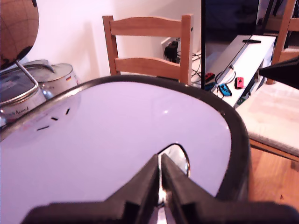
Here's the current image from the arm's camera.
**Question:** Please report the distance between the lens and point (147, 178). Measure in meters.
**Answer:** Around 0.10 meters.

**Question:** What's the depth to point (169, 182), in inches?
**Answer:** Maybe 4 inches.

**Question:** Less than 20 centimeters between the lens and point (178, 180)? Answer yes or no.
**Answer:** yes

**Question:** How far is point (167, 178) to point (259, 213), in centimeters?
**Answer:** They're about 5 centimeters apart.

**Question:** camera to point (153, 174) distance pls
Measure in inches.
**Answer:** It's roughly 4 inches from the lens.

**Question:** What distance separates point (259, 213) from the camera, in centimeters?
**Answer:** Roughly 5 centimeters.

